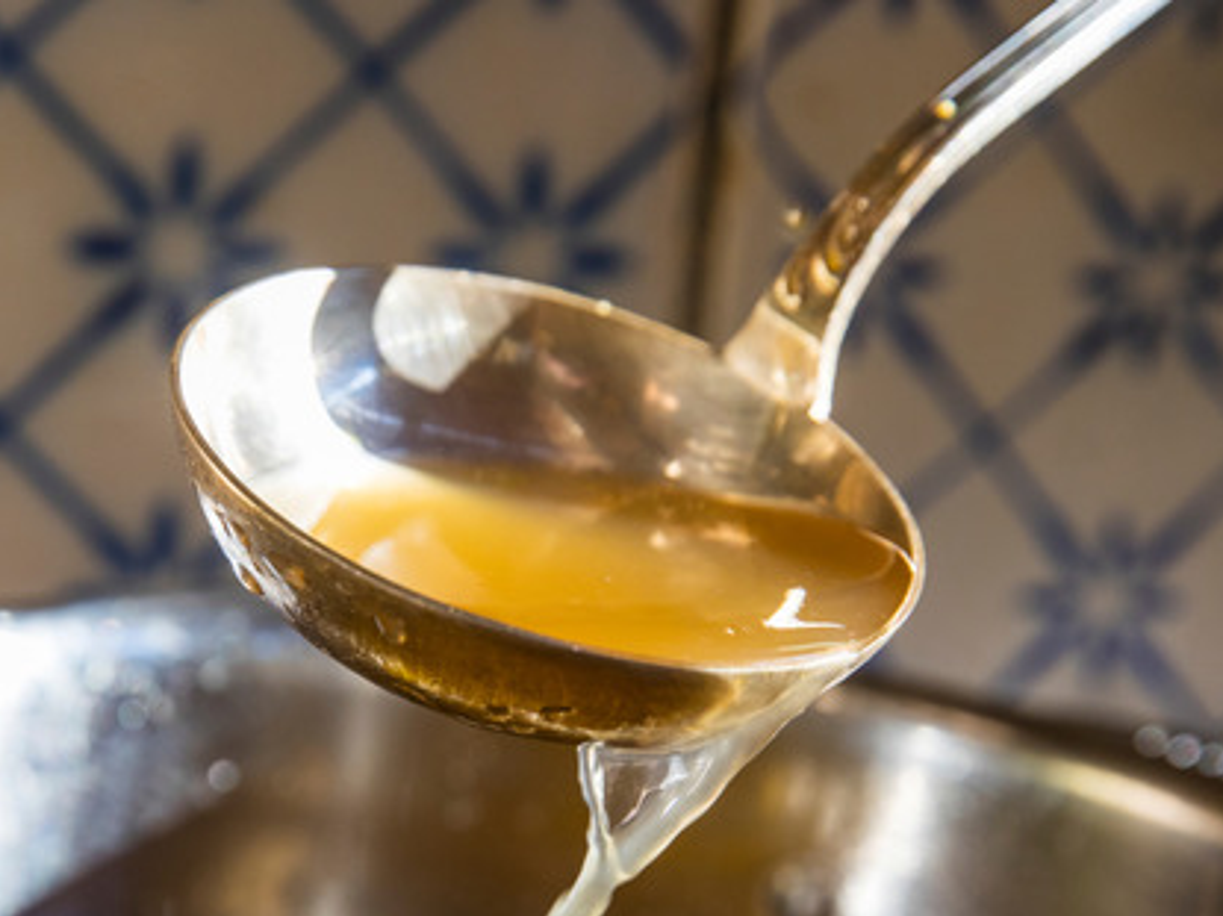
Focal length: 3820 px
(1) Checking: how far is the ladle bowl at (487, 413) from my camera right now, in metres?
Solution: About 0.477 m.
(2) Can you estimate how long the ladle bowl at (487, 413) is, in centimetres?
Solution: About 9.3 cm.
